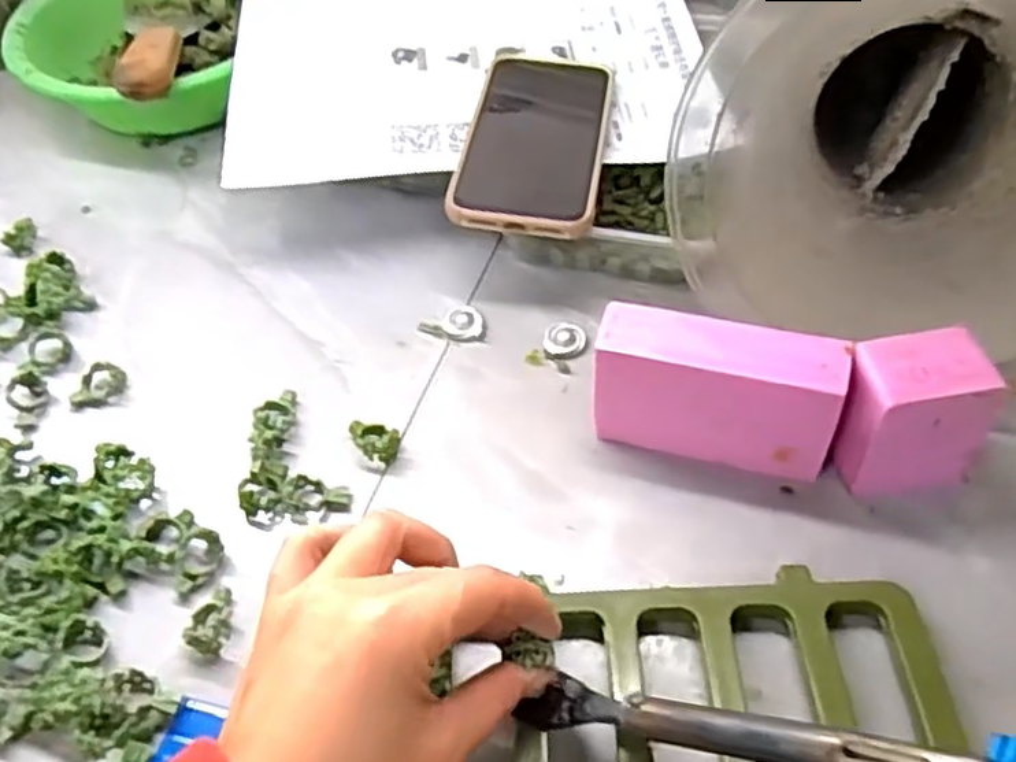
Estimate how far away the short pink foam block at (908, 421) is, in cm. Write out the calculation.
Edges: (844, 410), (1000, 410)
Real size parallel to the image plane ~ 7.0 cm
Size in the image = 1000 - 844 = 156 px
Focal length ~ 900 px
Distance from the camera = focal length * real size / size in the image = 900 * 7.0 / 156 = 40.4 cm
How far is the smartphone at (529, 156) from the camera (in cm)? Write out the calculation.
Edges: (545, 57), (518, 233)
Real size parallel to the image plane ~ 10.4 cm
Size in the image = sqrt((545 - 518)**2 + (233 - 57)**2) = 178 px
Distance from the camera = focal length * real size / size in the image = 900 * 10.4 / 178 = 52.6 cm
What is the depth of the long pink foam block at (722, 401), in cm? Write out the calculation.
Edges: (592, 369), (842, 413)
Real size parallel to the image plane ~ 11.7 cm
Size in the image = sqrt((842 - 592)**2 + (413 - 369)**2) = 254 px
Distance from the camera = focal length * real size / size in the image = 900 * 11.7 / 254 = 41.5 cm
